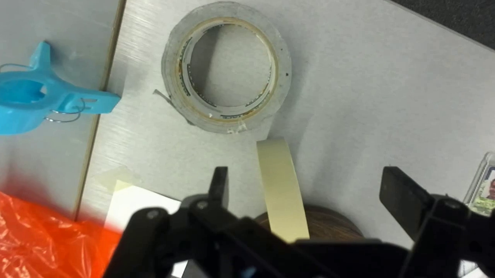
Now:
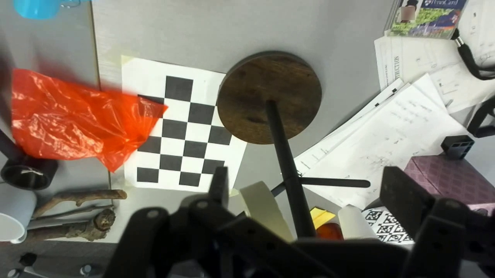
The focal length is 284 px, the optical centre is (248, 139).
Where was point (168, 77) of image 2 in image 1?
hidden
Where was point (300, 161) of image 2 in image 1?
out of view
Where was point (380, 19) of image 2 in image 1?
[459, 189]
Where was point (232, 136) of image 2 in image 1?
out of view
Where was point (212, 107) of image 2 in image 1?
hidden
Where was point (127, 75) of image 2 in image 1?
[116, 205]
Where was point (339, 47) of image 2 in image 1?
hidden
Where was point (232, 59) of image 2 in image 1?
[260, 207]
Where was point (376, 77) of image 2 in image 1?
hidden
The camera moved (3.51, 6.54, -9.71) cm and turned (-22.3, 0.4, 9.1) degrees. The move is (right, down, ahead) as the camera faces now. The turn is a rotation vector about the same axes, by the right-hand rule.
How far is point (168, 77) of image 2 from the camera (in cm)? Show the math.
Same point in image 1: hidden, so can't triangulate
Depth by eye ≈ 42.3 cm
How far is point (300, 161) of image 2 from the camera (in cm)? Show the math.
Same point in image 1: out of view, so can't triangulate
Depth by eye ≈ 55.9 cm
